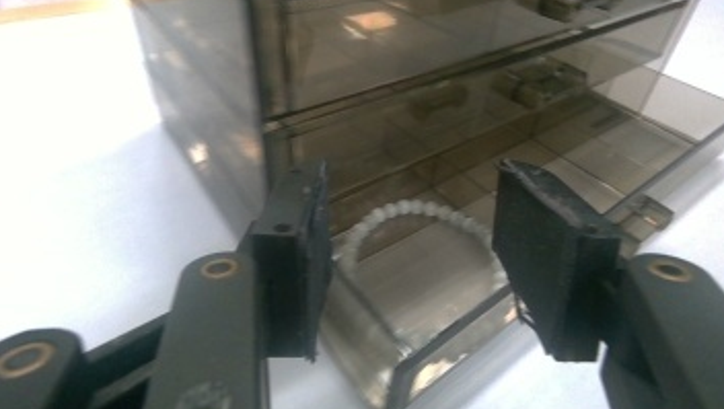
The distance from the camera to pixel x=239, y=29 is 3.7 inches.
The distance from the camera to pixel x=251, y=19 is 3.6 inches.
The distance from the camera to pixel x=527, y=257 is 3.5 inches.
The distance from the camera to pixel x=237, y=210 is 6.2 inches.
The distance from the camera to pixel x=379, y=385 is 4.9 inches.
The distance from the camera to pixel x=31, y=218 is 7.1 inches.
